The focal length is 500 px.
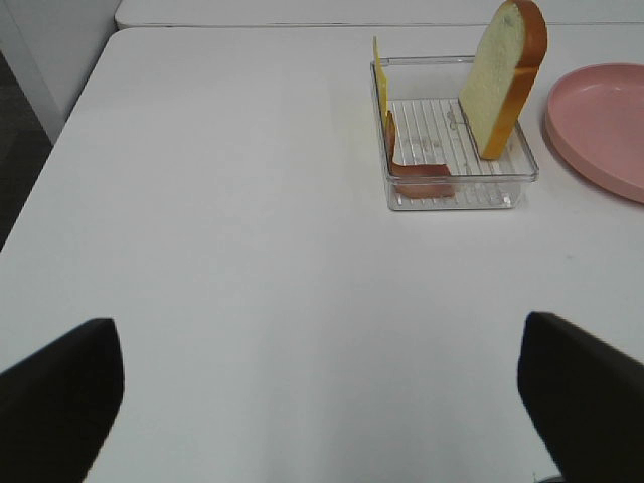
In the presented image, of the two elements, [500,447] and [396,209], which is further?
[396,209]

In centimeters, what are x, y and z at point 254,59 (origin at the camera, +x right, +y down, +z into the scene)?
(-8.4, -20.2, 63.1)

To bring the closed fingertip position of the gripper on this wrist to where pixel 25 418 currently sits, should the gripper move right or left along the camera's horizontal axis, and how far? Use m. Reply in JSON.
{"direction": "left", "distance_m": 0.049}

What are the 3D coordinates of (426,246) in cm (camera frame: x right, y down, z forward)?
(9.4, 2.4, 44.3)

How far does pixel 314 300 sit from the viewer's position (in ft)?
1.328

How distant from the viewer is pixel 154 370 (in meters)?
0.366

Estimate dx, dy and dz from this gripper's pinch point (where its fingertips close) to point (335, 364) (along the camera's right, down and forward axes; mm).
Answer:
(12, 76, 248)

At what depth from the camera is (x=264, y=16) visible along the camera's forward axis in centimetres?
69.9

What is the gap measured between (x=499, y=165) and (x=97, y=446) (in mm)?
472

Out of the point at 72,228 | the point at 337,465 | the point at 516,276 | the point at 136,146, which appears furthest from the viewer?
the point at 136,146

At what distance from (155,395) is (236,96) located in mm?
354

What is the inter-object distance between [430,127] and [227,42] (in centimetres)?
29.6

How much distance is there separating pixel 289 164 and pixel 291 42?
0.229 m

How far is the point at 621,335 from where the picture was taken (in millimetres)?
386

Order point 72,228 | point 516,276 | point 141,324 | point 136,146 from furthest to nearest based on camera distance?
point 136,146 > point 72,228 > point 516,276 > point 141,324

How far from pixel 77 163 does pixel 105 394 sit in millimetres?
455

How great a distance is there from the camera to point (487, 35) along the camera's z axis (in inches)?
19.83

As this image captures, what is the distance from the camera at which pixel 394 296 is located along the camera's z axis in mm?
408

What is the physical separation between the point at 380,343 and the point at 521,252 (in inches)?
6.21

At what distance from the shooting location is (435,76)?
56.7 centimetres

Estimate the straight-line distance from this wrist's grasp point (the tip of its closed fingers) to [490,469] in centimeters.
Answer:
26.5

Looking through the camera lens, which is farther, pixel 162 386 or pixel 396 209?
pixel 396 209

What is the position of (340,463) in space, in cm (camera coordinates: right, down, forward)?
(1.3, 15.9, 32.5)

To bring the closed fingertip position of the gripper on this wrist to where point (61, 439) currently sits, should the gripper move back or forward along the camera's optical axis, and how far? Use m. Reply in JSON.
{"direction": "back", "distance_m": 0.026}

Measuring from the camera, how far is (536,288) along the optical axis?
0.414 m

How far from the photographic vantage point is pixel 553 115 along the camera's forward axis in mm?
530

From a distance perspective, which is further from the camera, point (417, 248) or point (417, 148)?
point (417, 148)
